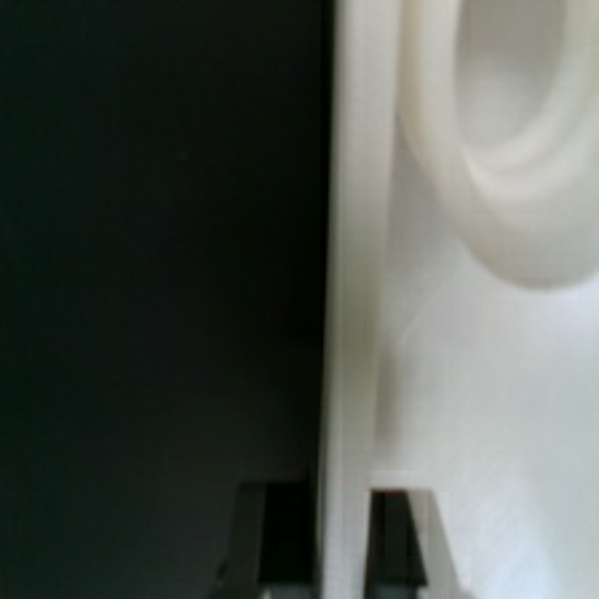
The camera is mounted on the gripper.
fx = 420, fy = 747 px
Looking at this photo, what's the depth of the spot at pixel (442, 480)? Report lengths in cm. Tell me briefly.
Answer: 12 centimetres.
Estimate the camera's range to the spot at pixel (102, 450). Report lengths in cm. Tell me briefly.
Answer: 11 centimetres or so.
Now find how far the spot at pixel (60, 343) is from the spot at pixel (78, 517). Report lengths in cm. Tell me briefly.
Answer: Approximately 3 centimetres.
